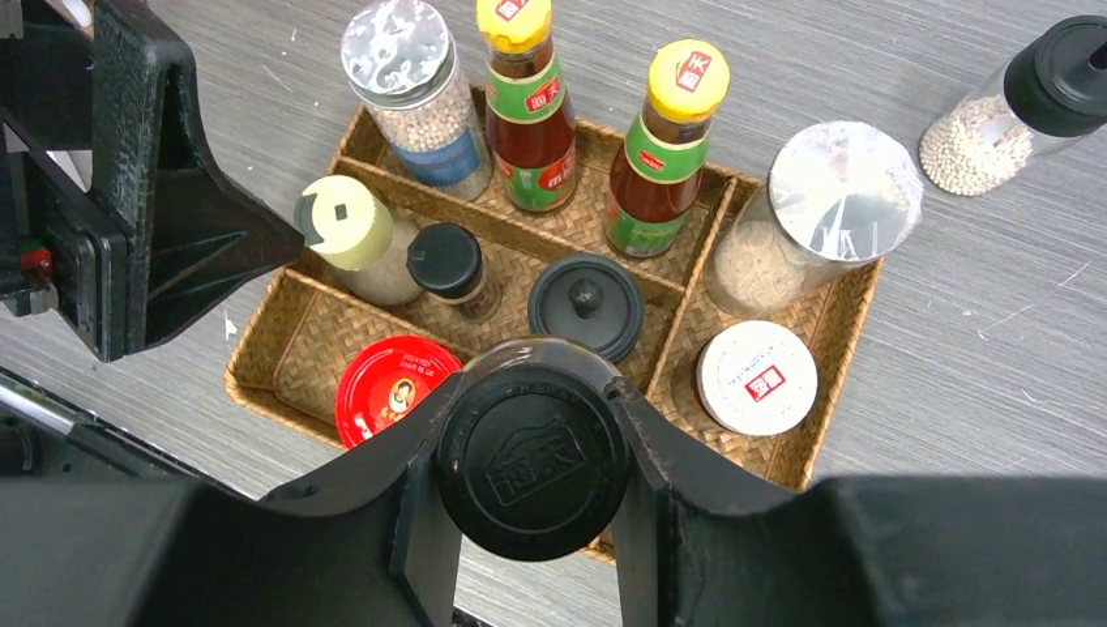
(1) Please compute the straight-line distance between the white-lidded jar seen at [755, 366] and the tray seen at [312, 325]. I need it in inches.
Solution: 12.1 inches
(2) The white-lidded jar seen at [755, 366] width (inches)?
Solution: My estimate is 2.5 inches.
(3) Which sits closer to the camera, the white-lidded jar seen at [755, 366] or the tray seen at [312, 325], in this frame?
Solution: It looks like the white-lidded jar is nearer.
